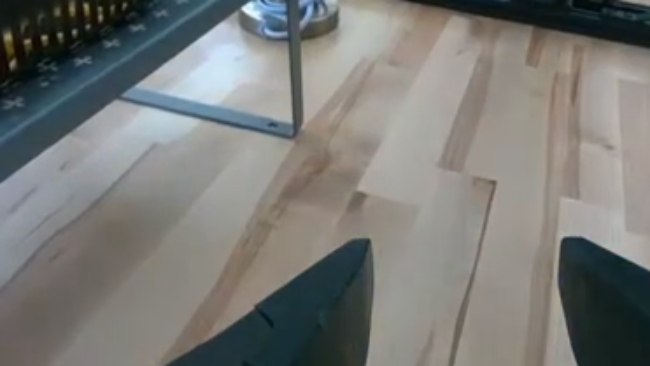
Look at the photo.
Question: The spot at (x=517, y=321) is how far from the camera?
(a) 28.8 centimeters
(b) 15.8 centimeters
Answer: a

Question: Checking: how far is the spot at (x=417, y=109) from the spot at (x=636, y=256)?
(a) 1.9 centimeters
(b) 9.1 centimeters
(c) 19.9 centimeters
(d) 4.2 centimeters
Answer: c

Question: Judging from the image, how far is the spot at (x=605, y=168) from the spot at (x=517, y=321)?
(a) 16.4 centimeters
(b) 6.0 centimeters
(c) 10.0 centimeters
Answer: a

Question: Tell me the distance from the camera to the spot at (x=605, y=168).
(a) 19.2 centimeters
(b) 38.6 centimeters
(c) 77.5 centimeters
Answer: b

